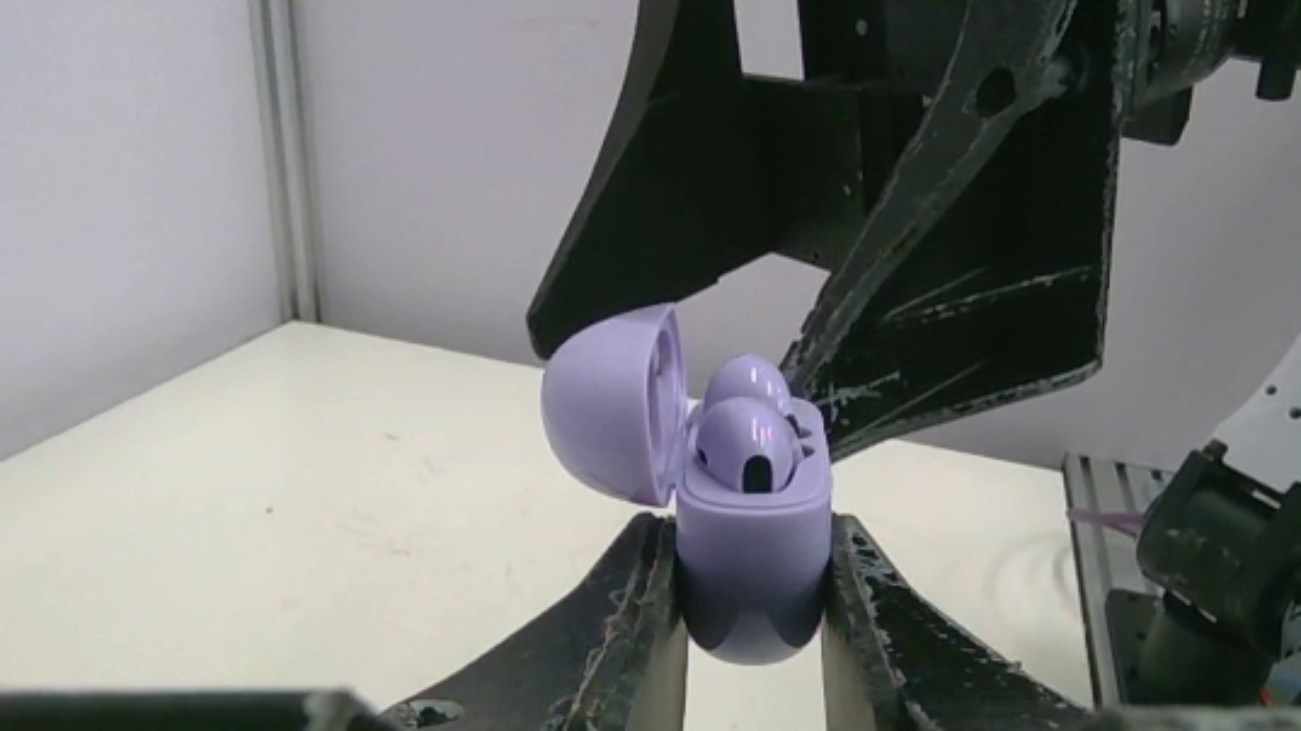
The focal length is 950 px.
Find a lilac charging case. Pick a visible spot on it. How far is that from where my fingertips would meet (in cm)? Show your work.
Where the fingertips would meet: pixel (755, 536), depth ≈ 14.9 cm
Lilac charging case: pixel (621, 424), depth ≈ 11.8 cm
Ahead = object depth - fingertip depth = 11.8 - 14.9 = -3.1 cm
Right of the fingertips ≈ -1.7 cm
Down from the fingertips ≈ -1.8 cm
Straight-line distance = sqrt(ahead^2 + right^2 + down^2) = sqrt((-3.1)^2 + (-1.7)^2 + (-1.8)^2) = 4.0 cm
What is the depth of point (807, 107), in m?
0.238
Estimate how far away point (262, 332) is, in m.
0.866
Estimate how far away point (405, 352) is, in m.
0.838
